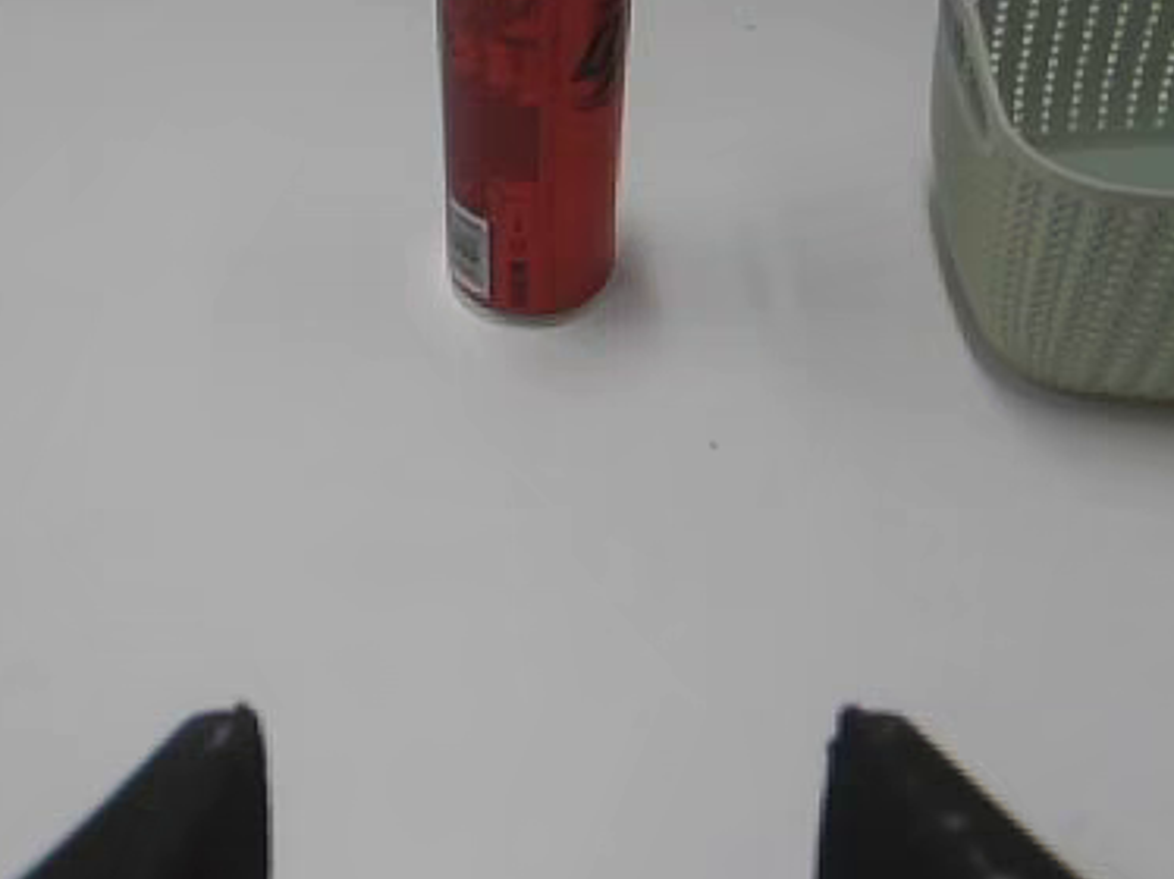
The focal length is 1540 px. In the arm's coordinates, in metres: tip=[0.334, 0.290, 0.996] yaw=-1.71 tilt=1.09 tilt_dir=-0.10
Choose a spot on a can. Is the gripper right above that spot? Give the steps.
Can: at (532, 76)
Going straight down, the gripper lands: below the image
Error right in the image ≈ -0.009 m
Error up in the image ≈ 0.296 m
Image right, in the arm's axes = (cos(yaw), sin(yaw)) = (cos(-1.71), sin(-1.71)) = (-0.139, -0.990)
Image up, in the arm's axes = (-sin(yaw), cos(yaw)) = (0.990, -0.139)
Move = error right * image right + error up * image up = -0.009 * (-0.139, -0.990) + 0.296 * (0.990, -0.139) = (0.294, -0.032) m
Target = tip + move = (0.334, 0.290) + (0.294, -0.032) = (0.628, 0.258) m
Distance to move = sqrt(0.294^2 + (-0.032)^2) = 0.296 m
Lined up (within 0.02 m)? 0.296 >= 0.02, so no
